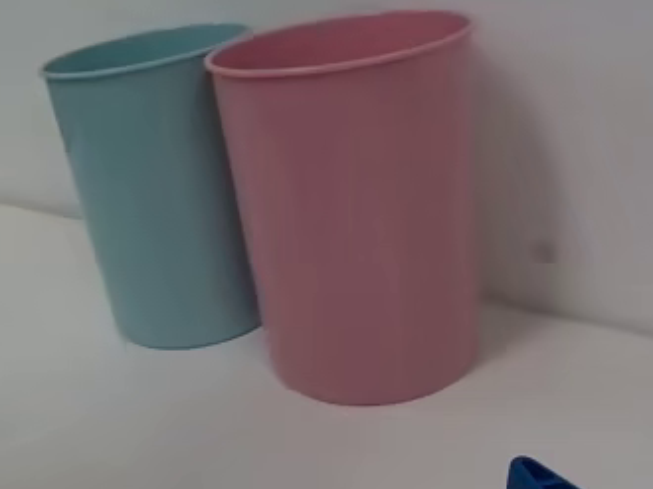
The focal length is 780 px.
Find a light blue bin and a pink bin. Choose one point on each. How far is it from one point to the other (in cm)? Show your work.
Light blue bin: pixel (143, 141), depth ≈ 53.2 cm
Pink bin: pixel (355, 173), depth ≈ 43.0 cm
Offset across the image ≈ 13.0 cm
Depth offset = 53.2 - 43.0 = 10.2 cm
Total distance = √(offset across the image² + depth offset²) = √(13.0² + 10.2²) = 16.5 cm
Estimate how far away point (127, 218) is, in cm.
56.4
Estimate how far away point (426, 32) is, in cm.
50.4
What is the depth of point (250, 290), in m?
0.60
